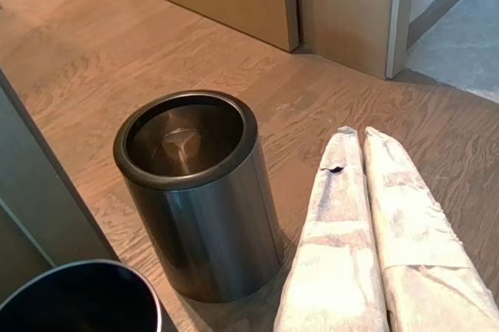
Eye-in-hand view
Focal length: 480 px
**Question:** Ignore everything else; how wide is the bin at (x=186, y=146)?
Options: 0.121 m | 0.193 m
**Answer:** 0.193 m

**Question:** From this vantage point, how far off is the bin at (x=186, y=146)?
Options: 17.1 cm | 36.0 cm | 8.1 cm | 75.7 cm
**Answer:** 75.7 cm

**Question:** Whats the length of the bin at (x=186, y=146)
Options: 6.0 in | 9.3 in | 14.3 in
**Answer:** 14.3 in

